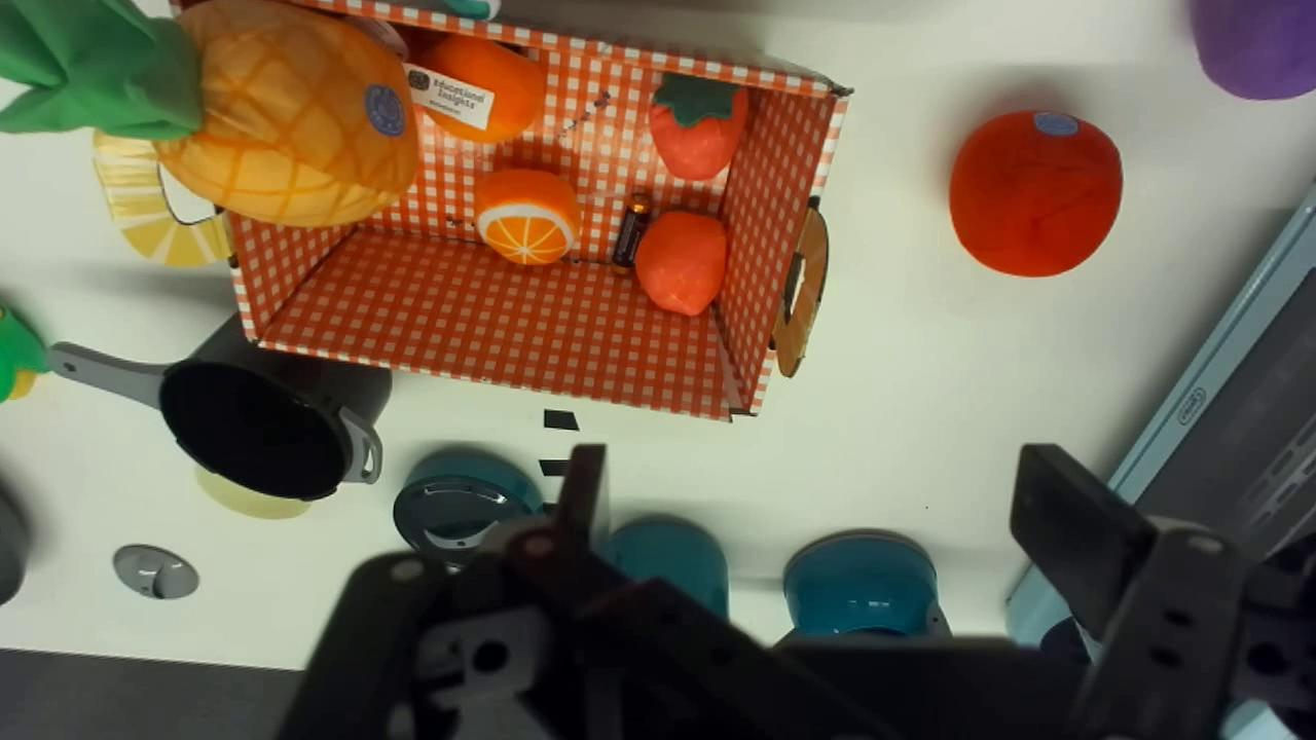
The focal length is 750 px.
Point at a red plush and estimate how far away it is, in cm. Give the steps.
Pixel: (1035, 193)
Edge pixels: (1035, 110), (1035, 276)
Apparent size = 276 − 110 = 166 px
Physical size ≈ 7.9 cm
Depth = focal length × physical size ÷ apparent size = 750 × 7.9 ÷ 166 = 35.7 cm
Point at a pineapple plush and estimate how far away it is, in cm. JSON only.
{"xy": [297, 112], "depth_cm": 26.2}
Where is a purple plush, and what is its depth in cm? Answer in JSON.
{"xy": [1258, 46], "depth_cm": 31.6}
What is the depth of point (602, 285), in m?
0.443
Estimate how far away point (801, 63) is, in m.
0.377
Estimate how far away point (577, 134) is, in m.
0.407
